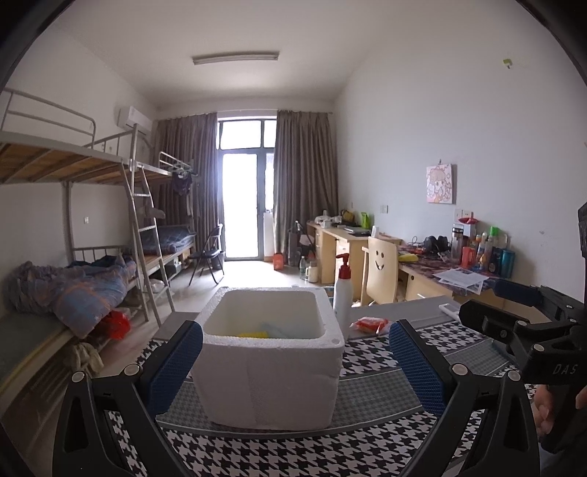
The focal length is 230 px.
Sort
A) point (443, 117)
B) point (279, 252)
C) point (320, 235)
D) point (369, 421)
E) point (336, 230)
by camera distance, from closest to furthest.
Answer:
point (369, 421), point (443, 117), point (336, 230), point (320, 235), point (279, 252)

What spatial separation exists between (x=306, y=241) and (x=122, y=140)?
330.7cm

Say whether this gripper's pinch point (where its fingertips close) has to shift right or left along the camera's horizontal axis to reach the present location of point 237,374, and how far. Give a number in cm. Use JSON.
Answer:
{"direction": "left", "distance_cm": 6.4}

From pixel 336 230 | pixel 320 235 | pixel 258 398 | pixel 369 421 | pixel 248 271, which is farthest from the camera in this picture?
pixel 248 271

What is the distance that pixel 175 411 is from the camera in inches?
10.22

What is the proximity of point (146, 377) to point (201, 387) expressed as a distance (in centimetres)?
21.5

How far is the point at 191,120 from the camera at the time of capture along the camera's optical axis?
324.2 cm

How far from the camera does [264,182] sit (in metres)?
3.888

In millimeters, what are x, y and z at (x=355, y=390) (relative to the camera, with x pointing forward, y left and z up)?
(331, -103, -233)

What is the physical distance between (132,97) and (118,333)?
3473mm

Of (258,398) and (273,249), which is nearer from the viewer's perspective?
(258,398)

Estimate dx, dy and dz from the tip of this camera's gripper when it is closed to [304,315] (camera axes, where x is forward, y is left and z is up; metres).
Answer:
(0.236, -0.015, -0.063)

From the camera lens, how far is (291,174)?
3.727 metres

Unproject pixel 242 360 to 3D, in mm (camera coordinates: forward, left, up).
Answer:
(216, 56, -110)

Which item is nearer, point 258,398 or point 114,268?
point 258,398

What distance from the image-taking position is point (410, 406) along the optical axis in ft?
0.903

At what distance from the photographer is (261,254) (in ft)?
13.496

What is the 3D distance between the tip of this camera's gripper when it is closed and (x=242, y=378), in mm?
151

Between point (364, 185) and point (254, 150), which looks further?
point (254, 150)

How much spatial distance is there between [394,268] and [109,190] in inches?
135.22

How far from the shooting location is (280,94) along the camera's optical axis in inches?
130.99

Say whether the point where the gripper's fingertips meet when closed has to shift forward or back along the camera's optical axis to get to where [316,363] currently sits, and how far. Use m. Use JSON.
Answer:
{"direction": "forward", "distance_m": 0.089}

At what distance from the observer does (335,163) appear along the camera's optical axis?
378.7cm

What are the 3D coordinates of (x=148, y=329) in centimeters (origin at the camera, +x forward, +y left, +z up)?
(165.7, 132.7, -66.8)

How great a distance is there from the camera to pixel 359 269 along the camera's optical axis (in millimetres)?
1997

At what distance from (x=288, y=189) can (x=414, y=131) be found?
2.466 m

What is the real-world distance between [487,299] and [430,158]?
1256 mm
